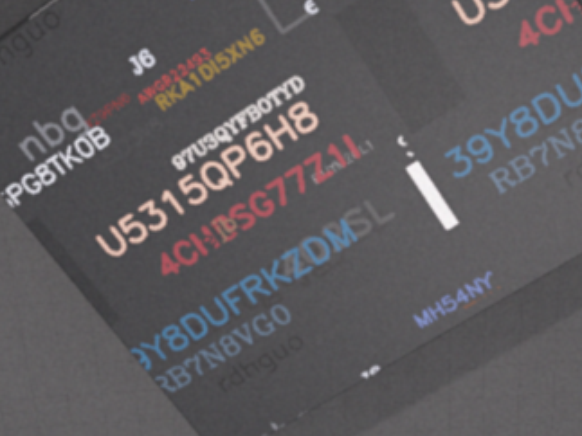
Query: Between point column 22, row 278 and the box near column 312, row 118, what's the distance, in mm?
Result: 125
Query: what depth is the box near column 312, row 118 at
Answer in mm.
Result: 327
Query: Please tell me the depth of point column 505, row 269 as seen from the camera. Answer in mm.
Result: 349
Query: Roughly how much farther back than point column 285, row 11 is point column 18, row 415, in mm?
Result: 81
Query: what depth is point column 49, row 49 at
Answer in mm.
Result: 315
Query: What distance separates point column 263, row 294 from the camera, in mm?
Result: 348
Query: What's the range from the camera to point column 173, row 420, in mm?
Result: 400
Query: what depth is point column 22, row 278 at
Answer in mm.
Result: 374
